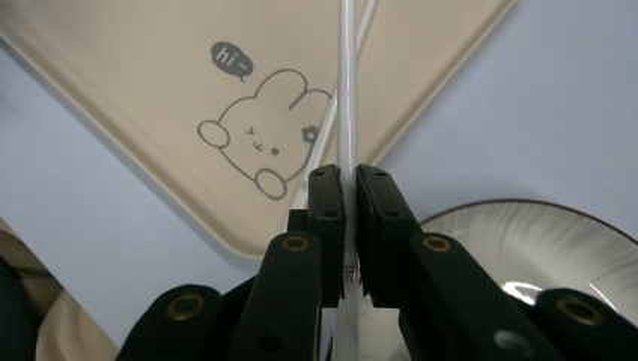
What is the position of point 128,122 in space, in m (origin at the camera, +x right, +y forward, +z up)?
(-0.116, 0.200, 0.036)

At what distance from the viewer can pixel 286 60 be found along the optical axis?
0.207 metres

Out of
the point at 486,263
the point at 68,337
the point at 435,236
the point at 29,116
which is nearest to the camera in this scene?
the point at 435,236

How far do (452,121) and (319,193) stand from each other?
0.473 ft

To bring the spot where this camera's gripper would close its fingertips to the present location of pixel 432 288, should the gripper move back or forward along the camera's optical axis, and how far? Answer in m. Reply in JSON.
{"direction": "back", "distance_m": 0.052}

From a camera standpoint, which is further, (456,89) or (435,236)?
(456,89)

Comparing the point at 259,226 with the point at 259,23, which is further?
the point at 259,23

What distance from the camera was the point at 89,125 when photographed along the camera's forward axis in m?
0.202

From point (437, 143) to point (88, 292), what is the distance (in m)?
0.219

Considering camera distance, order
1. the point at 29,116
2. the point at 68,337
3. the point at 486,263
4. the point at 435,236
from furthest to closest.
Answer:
the point at 68,337 → the point at 29,116 → the point at 486,263 → the point at 435,236

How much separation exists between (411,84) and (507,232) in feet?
0.333

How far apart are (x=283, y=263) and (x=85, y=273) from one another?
174 mm

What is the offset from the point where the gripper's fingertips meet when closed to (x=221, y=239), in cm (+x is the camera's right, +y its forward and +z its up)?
(-6.0, 6.0, -2.3)

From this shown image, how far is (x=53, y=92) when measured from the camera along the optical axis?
20.6cm

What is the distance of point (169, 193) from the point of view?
178 mm

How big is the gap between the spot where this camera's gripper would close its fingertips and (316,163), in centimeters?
8.2

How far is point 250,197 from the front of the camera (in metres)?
0.188

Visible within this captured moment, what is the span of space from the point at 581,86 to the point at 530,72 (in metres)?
0.033

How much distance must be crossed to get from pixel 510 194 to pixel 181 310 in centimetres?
19.3

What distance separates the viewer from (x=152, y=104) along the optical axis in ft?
0.664

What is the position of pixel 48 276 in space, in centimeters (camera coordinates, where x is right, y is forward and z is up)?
(-24.8, 29.9, -8.7)

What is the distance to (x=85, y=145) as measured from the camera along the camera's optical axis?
0.199 metres

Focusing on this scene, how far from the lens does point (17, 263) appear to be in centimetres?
29.1

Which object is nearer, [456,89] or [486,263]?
[486,263]

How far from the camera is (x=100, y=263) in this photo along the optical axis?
0.603ft

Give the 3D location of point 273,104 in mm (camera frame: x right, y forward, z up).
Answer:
(-27, 201, 47)

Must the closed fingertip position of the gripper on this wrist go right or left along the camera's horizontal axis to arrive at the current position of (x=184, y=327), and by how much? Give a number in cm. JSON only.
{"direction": "left", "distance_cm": 3.1}
